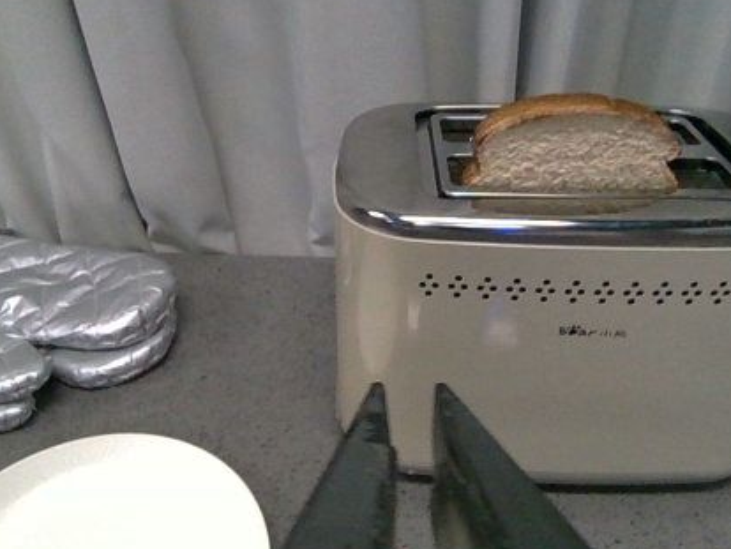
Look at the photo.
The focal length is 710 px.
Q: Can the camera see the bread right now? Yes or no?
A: yes
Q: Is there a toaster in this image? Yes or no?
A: yes
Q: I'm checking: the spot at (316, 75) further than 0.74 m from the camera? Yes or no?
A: no
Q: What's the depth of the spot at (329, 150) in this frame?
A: around 0.559 m
